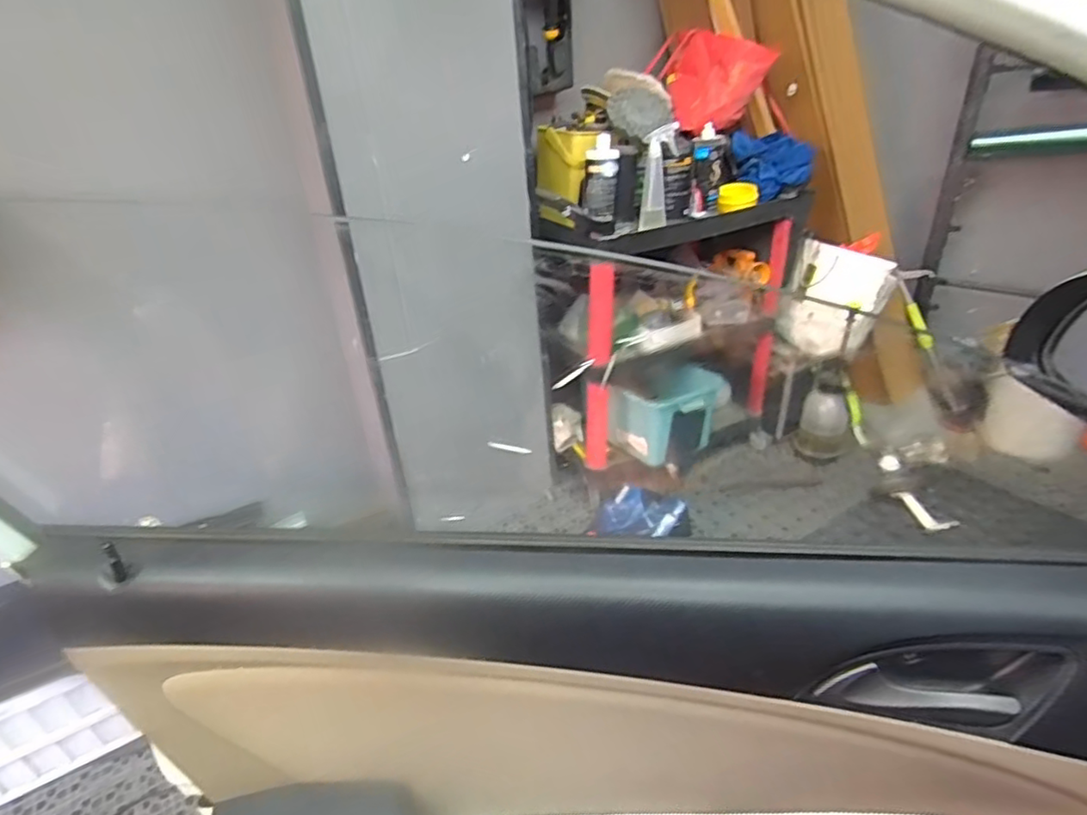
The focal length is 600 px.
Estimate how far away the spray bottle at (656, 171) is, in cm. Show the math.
Edges: (663, 125), (652, 229)
True span: about 27.1 cm
Span in pixels = sqrt((663 - 652)^2 + (229 - 125)^2) = 105 px
Distance = focal length * true span / span in pixels = 600 * 27.1 / 105 = 154.9 cm
